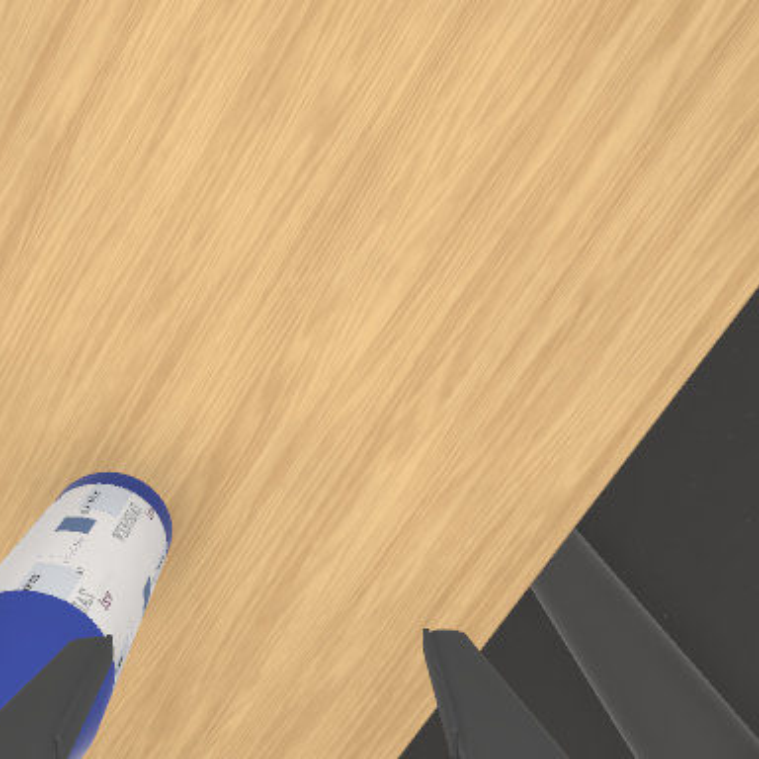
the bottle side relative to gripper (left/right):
left
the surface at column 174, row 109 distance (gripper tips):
0.231 meters
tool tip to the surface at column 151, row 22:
0.252 meters
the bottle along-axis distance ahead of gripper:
0.076 meters
